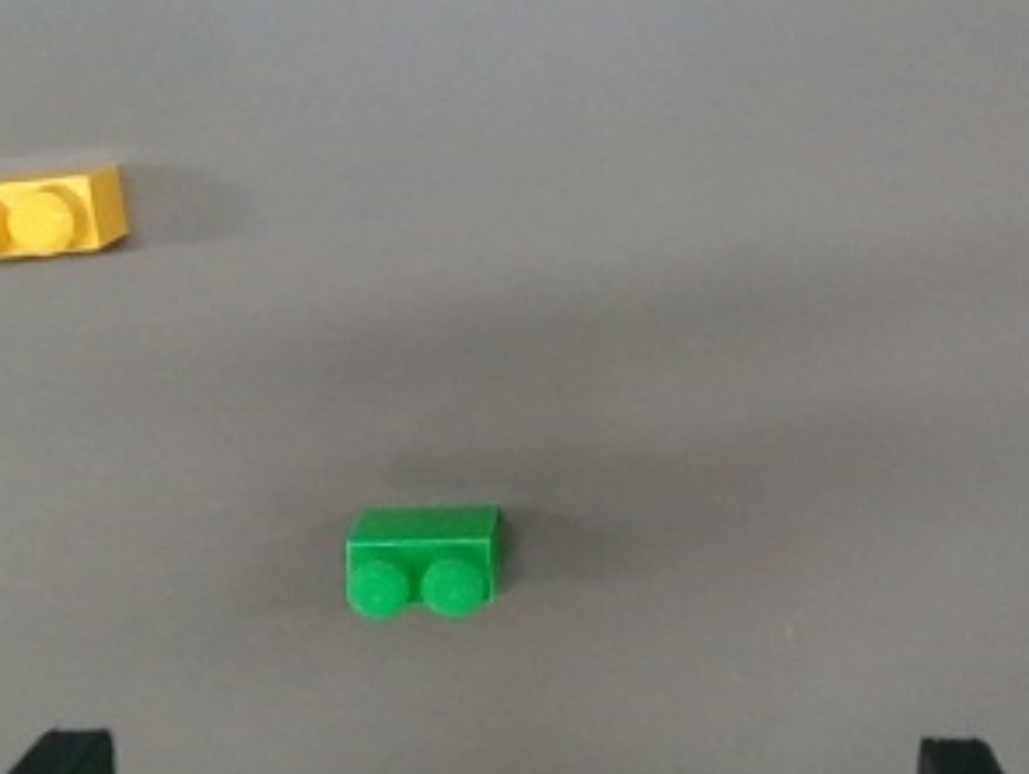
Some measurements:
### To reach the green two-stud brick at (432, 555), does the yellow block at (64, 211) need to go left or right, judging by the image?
right

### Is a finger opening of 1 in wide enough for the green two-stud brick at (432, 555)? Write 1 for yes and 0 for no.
0

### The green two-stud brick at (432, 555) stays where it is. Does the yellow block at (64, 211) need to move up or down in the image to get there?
down

